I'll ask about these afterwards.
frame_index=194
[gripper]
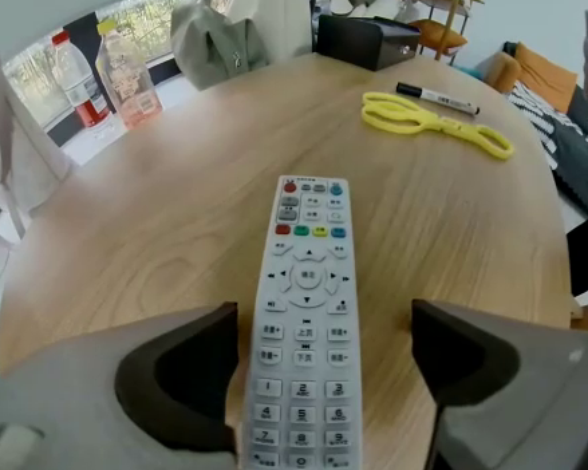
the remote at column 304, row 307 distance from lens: 9.6 cm.
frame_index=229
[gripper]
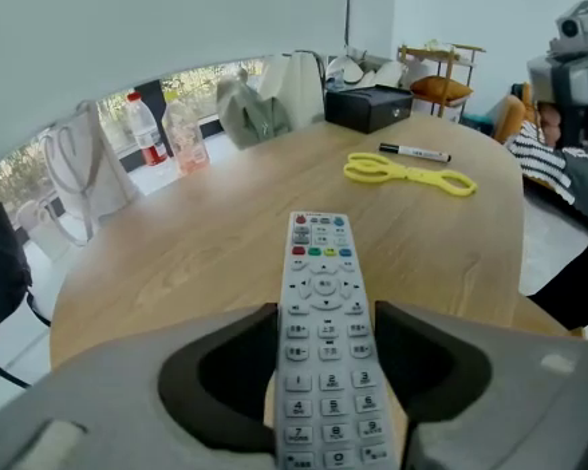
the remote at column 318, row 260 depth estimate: 12.4 cm.
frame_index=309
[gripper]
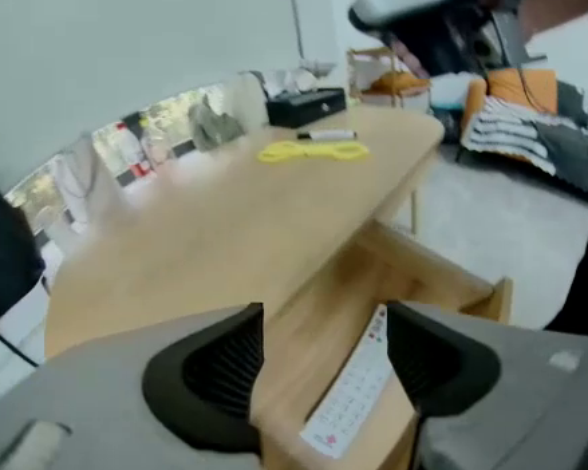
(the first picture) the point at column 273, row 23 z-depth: 29.5 cm.
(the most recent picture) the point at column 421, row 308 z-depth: 7.8 cm.
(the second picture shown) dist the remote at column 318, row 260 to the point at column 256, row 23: 80.8 cm.
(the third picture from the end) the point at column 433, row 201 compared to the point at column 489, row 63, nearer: The point at column 433, row 201.
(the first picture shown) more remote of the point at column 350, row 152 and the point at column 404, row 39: The point at column 404, row 39.
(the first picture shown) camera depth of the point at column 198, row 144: 18.8 cm.
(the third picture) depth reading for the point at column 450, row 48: 10.1 cm.
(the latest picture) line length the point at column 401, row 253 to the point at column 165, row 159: 70.5 cm.
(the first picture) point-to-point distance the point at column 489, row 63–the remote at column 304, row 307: 205.5 cm.
